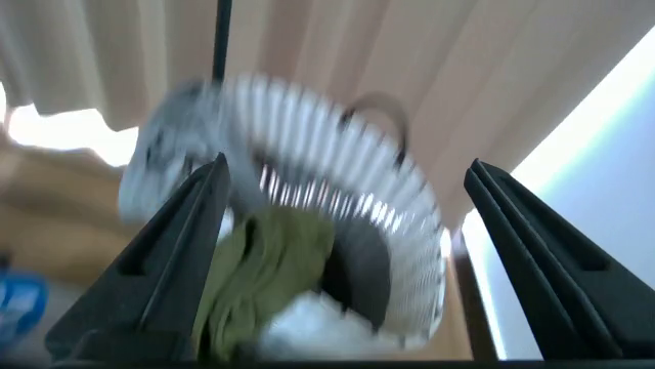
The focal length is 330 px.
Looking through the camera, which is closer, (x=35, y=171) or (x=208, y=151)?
(x=208, y=151)

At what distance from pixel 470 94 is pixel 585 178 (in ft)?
1.003

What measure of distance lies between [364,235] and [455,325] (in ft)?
1.575

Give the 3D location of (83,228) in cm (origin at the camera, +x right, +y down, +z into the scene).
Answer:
(-56.8, 9.8, 76.4)

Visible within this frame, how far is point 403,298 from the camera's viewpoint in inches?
20.45

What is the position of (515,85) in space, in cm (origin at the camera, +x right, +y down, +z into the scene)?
(42.8, -22.8, 74.8)

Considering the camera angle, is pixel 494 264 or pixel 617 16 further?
pixel 494 264

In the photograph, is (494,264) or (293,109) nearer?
(293,109)

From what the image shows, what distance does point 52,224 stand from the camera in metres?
0.747

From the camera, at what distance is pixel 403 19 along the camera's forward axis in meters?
0.709

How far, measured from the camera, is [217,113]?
460 mm

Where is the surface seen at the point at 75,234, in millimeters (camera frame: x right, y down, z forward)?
(-577, 110, 750)

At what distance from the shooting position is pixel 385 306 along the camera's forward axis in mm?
574

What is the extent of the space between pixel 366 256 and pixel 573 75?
1.942 ft

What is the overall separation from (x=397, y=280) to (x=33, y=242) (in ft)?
2.553

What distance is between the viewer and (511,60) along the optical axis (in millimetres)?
715

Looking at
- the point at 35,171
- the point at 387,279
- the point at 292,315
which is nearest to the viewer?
the point at 292,315

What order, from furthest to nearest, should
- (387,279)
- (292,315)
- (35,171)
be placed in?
(35,171)
(387,279)
(292,315)

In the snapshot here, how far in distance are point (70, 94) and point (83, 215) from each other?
0.334m

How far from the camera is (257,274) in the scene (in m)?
0.344

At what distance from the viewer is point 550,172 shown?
79.0 cm

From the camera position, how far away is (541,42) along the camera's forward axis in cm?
67.8

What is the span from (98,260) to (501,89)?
987 mm
